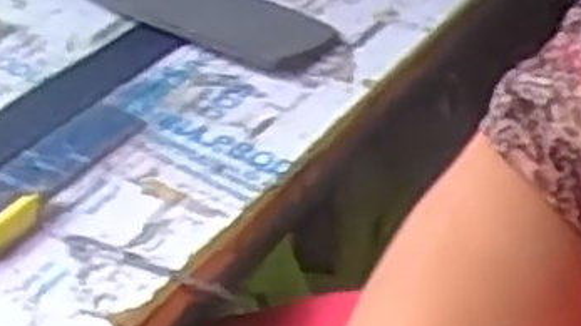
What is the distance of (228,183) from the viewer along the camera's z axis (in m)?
0.555

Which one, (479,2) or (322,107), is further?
(479,2)

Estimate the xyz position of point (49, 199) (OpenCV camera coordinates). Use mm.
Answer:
(-120, 18, 532)

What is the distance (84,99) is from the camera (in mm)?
607

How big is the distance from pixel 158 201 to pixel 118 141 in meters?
0.054

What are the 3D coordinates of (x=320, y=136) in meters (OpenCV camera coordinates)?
(0.016, -0.015, 0.582)

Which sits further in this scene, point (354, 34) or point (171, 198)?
point (354, 34)

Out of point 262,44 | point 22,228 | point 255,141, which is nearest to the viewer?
point 22,228

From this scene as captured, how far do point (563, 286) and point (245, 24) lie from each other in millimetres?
360

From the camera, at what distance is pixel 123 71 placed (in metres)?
0.627

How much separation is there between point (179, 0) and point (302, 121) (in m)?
0.131

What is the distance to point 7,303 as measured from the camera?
1.582 ft

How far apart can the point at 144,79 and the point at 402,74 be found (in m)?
0.154

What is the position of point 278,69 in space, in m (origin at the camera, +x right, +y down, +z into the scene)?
(-0.007, -0.055, 0.631)

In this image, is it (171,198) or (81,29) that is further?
(81,29)

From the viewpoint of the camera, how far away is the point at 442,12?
701 millimetres

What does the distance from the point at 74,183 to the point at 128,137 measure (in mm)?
42

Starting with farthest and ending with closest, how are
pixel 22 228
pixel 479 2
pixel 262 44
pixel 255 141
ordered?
pixel 479 2
pixel 262 44
pixel 255 141
pixel 22 228

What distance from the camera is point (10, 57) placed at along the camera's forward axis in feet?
2.108

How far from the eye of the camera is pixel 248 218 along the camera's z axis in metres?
0.538

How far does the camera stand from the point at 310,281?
1.091 meters

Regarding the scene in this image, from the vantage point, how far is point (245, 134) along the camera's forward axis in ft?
1.922

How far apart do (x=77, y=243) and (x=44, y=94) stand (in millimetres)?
132
